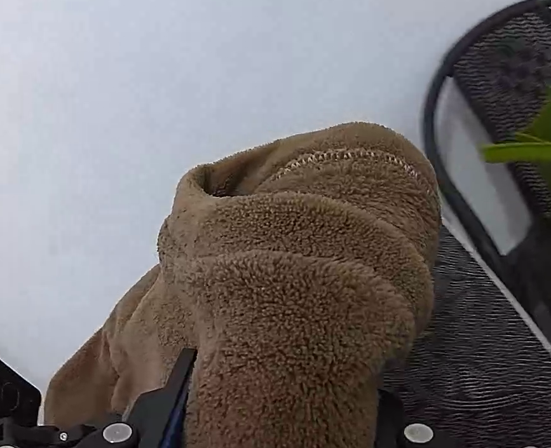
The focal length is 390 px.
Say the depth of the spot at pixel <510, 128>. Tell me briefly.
Roughly 58.9 cm.
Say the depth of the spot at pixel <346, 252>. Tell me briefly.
Roughly 10.5 cm.
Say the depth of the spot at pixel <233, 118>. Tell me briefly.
Roughly 69.3 cm.
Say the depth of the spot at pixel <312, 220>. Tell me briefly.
Roughly 10.9 cm.
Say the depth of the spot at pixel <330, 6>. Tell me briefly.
Roughly 59.9 cm.
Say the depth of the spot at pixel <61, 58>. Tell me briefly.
Roughly 62.9 cm.
